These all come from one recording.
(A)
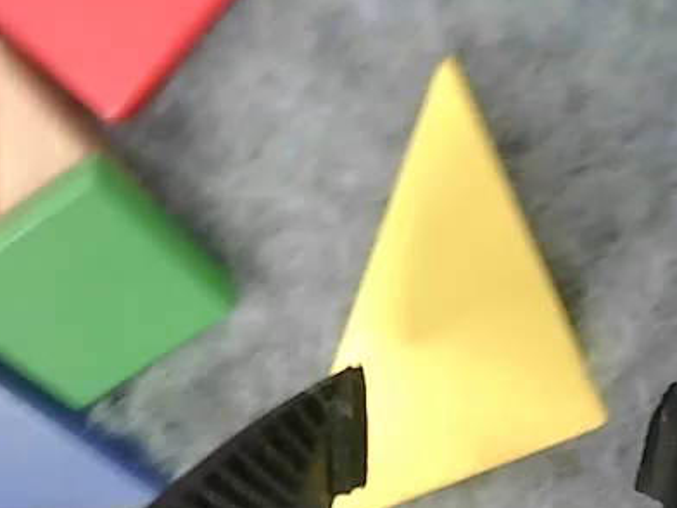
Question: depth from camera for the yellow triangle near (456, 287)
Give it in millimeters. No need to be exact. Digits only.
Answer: 141

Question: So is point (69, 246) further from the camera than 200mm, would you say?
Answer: no

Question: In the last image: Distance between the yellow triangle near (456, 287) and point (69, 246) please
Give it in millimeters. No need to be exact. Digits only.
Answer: 66

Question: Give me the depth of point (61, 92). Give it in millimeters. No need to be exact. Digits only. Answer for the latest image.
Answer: 141

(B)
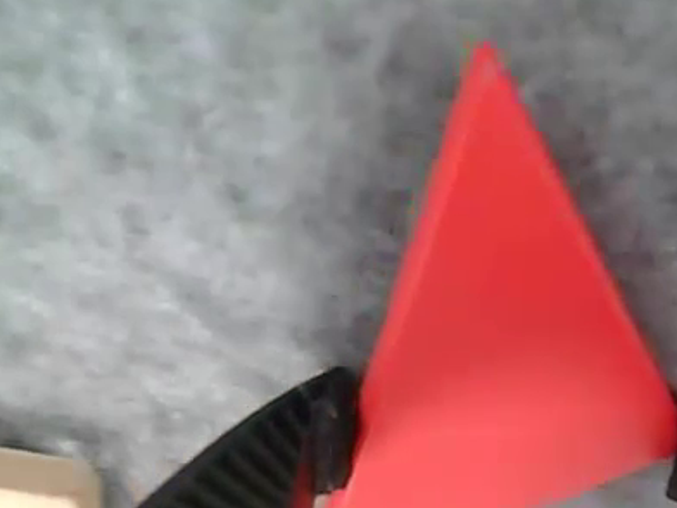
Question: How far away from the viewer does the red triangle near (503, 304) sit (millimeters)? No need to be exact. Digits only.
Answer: 102

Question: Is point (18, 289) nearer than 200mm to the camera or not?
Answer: yes

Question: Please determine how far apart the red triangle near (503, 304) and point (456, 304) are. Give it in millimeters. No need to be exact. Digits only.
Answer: 6

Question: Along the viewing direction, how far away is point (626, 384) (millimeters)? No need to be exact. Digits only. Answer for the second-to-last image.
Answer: 145

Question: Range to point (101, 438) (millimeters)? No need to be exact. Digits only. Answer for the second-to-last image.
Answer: 154

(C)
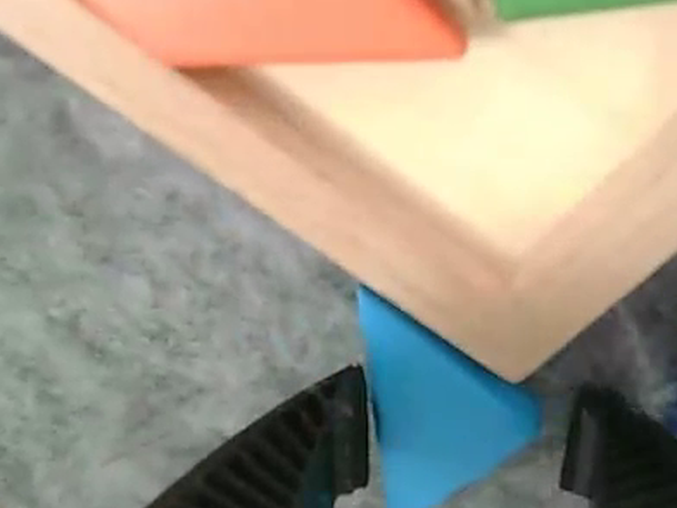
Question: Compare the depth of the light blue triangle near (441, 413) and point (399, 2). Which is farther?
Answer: light blue triangle near (441, 413)

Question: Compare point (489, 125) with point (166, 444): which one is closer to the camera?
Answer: point (489, 125)

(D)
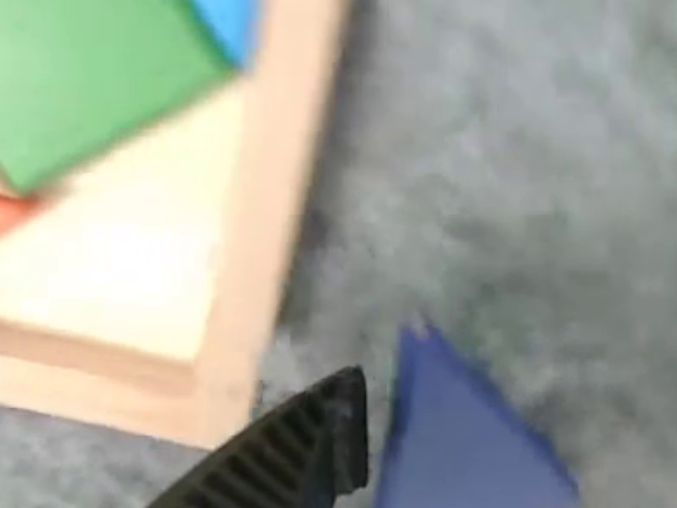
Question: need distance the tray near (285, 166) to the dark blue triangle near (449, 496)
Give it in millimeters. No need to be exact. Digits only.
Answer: 68

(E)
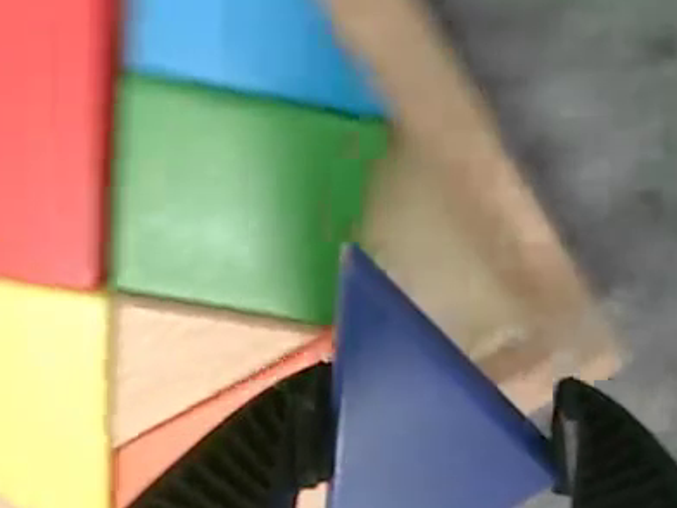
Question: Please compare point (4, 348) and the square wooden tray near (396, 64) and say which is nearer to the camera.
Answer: square wooden tray near (396, 64)

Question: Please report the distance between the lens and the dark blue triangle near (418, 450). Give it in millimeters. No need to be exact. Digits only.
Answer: 115

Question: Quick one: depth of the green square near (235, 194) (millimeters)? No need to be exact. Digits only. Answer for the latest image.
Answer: 128

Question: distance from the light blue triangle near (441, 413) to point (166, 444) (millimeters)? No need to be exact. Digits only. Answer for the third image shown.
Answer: 53

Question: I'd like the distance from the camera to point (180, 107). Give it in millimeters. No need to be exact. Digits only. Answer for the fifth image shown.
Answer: 122

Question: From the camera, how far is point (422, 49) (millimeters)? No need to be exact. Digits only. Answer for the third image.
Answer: 91

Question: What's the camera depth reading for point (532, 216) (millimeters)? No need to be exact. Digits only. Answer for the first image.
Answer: 137

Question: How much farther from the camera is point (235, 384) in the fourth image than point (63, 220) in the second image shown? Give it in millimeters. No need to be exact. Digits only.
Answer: 24

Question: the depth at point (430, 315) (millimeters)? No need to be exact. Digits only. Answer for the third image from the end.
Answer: 112

